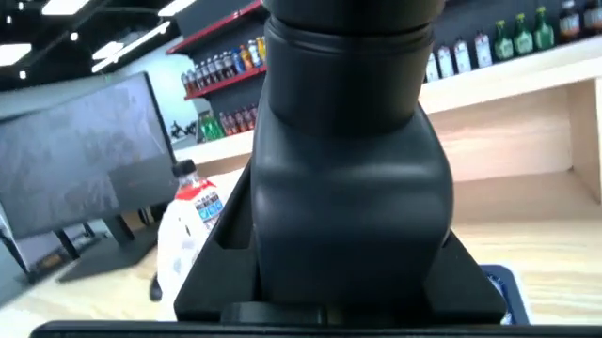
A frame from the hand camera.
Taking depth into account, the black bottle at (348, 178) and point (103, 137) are 79 centimetres apart.
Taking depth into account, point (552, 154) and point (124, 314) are 74 centimetres apart.
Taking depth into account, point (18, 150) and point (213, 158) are 50 centimetres apart.
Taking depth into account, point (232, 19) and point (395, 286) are 235 centimetres apart.
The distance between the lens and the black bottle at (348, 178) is 6 centimetres.
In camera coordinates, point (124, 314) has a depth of 52 centimetres.
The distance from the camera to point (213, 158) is 65 centimetres.
